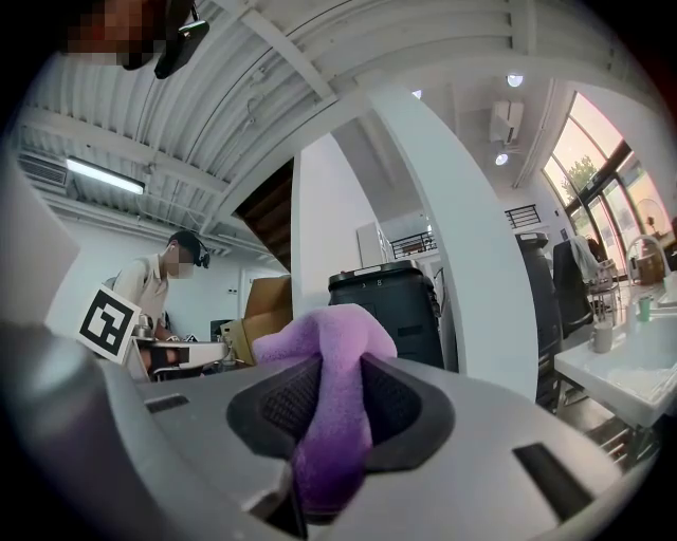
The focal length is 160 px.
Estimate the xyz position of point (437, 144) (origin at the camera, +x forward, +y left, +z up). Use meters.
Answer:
(0.426, -0.343, 0.472)

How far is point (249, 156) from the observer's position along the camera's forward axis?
141.4cm

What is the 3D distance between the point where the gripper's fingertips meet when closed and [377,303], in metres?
0.66

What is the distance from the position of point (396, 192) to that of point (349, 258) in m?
4.18

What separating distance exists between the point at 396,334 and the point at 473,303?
40.1 centimetres

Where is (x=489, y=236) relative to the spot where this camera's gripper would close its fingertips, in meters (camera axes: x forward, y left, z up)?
(0.222, -0.399, 0.158)

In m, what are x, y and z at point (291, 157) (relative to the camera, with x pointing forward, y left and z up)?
(1.340, 0.499, 1.169)

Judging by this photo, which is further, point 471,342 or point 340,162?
point 340,162

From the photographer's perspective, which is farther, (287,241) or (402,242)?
(402,242)

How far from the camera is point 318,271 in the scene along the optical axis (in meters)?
1.12

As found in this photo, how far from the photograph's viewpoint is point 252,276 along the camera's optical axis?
3474 millimetres

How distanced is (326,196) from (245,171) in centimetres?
93.3

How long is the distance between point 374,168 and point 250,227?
3577 mm

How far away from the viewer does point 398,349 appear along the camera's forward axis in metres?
0.65

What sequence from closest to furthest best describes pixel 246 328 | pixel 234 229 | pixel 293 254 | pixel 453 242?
pixel 453 242
pixel 246 328
pixel 293 254
pixel 234 229

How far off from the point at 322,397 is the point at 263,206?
2.43 meters

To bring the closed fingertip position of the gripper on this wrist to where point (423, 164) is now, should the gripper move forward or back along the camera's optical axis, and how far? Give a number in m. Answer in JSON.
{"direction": "forward", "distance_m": 0.341}

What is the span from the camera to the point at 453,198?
0.39 m

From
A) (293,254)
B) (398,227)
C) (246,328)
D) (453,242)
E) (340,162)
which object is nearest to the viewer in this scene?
(453,242)

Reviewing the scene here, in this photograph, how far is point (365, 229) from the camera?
1.93m

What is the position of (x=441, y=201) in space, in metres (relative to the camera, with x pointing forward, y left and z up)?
(0.407, -0.298, 0.222)

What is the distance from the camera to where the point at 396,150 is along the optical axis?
3.29 metres

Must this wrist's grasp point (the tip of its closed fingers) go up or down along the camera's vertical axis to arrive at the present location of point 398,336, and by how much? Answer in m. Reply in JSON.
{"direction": "down", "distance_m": 0.221}

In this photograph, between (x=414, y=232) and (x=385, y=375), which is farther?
(x=414, y=232)

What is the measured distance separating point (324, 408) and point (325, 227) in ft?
4.44

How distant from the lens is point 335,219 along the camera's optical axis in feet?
5.12

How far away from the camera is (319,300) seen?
1057mm
